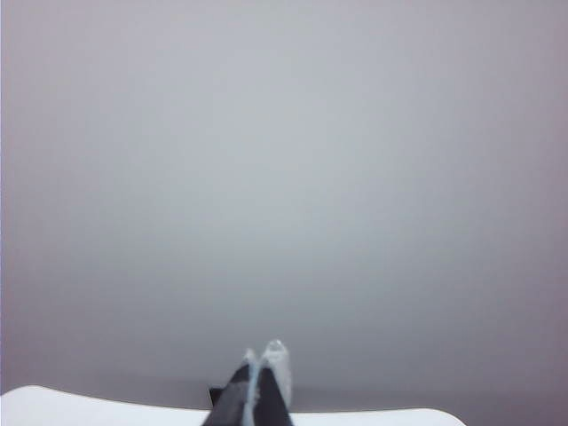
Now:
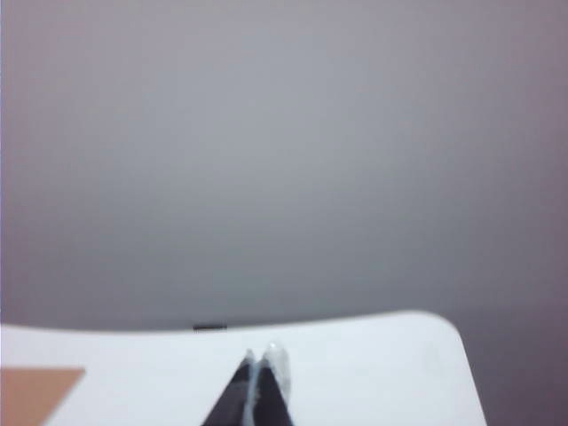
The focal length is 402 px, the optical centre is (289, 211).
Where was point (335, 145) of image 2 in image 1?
[359, 226]
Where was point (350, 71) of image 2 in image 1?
[375, 161]
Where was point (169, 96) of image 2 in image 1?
[208, 172]
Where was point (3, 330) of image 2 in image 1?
[41, 389]
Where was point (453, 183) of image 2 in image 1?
[470, 268]
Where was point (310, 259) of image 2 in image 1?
[329, 330]
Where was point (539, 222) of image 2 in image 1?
[554, 311]
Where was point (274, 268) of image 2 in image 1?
[293, 335]
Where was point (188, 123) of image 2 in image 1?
[223, 197]
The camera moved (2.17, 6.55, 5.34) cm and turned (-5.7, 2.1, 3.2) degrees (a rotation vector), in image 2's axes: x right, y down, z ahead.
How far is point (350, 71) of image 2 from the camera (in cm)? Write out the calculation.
In image 1: (375, 161)
Lens distortion: small
Without the rotation = (375, 161) rotated by (5.7, -2.1, -3.2) degrees = (357, 116)
Parallax in y = 116 - 71 = 45 px
Pixels from centre = 116 - 211 = -95 px
Depth = (focal length * move down - pixels from centre * move ahead) / parallax = (402 * 6.55 - (-95) * 5.34) / 45 = (2633.1 - (-507.3)) / 45 = 3140.4 / 45 = 69.8 cm
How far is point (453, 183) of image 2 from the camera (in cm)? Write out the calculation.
In image 1: (470, 268)
Lens distortion: small
Without the rotation = (470, 268) rotated by (5.7, -2.1, -3.2) degrees = (453, 218)
Parallax in y = 218 - 183 = 35 px
Pixels from centre = 218 - 211 = 7 px
Depth = (focal length * move down - pixels from centre * move ahead) / parallax = (402 * 6.55 - 7 * 5.34) / 35 = (2633.1 - 37.38) / 35 = 2595.72 / 35 = 74.2 cm
